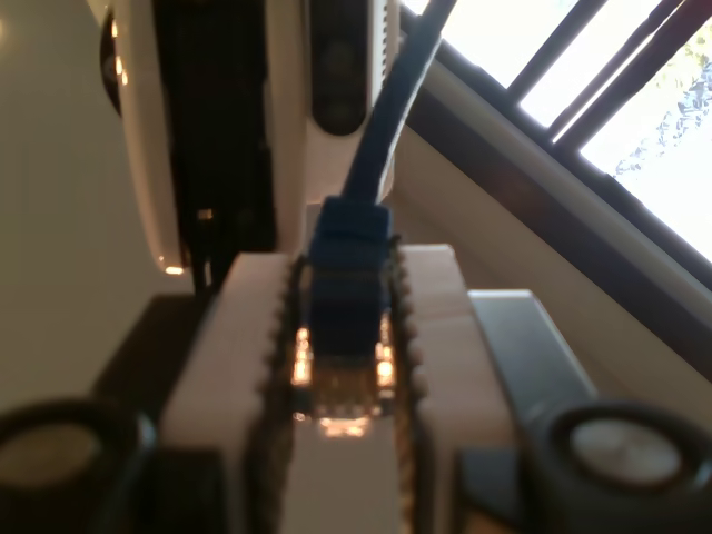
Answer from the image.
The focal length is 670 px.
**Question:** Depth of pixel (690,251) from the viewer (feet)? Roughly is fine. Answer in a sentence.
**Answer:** Pixel (690,251) sits 9 feet from the camera.

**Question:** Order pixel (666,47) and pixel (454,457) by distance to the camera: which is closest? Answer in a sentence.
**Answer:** Between pixel (666,47) and pixel (454,457), the one more in the foreground is pixel (454,457).

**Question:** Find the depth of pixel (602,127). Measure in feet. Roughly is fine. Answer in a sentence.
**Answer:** The range from the camera to pixel (602,127) is 9 feet.

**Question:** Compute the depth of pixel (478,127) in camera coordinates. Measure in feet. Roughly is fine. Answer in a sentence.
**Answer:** From the look of it, pixel (478,127) is 8 feet from the camera.

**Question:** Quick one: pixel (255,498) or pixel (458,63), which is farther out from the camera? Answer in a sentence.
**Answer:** Checking pixel (458,63) against pixel (255,498), the farther from the camera turns out to be pixel (458,63).

